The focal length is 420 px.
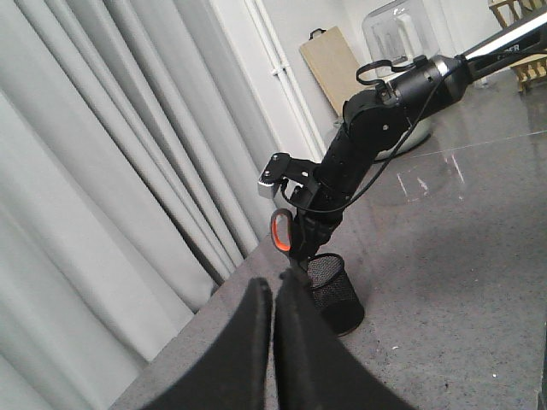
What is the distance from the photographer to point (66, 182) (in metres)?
0.699

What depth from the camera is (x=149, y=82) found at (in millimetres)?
916

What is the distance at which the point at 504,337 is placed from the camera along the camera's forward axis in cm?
51.5

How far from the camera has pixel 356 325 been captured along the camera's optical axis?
637 mm

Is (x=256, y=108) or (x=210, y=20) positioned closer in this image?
(x=210, y=20)

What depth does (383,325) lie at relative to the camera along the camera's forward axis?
621mm

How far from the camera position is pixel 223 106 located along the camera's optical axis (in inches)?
39.97

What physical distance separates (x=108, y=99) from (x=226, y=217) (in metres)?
0.385

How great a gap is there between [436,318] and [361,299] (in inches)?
5.19

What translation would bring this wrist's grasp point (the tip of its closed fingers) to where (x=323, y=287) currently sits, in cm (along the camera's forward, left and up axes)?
(50.4, -7.3, -11.3)

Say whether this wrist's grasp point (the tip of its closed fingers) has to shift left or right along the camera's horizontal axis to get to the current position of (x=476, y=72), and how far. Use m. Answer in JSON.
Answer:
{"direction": "right", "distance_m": 0.204}

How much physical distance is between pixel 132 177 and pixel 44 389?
1.264 ft

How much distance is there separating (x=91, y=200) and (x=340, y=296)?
45.4 cm

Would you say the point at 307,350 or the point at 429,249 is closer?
the point at 307,350

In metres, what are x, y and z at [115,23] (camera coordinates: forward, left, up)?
(0.870, 0.324, 0.337)

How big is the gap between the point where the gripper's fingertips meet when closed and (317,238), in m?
0.423

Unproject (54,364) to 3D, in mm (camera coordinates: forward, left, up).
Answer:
(666, 344, -276)

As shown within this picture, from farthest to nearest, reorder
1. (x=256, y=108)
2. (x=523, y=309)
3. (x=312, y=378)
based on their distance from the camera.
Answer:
(x=256, y=108) → (x=523, y=309) → (x=312, y=378)

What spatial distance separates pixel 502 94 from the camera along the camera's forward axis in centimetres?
126.5

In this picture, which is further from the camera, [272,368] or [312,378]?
[272,368]

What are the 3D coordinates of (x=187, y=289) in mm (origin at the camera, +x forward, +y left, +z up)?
(910, 186, -218)

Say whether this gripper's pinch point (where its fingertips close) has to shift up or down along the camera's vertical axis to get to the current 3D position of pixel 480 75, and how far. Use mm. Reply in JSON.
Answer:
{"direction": "up", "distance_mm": 147}

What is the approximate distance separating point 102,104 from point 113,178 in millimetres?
139

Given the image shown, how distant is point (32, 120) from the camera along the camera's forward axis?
2.319 feet

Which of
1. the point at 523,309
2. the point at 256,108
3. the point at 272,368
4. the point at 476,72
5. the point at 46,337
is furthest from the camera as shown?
the point at 256,108

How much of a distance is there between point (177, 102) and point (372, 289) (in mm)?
570

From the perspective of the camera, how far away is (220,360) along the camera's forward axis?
0.073 meters
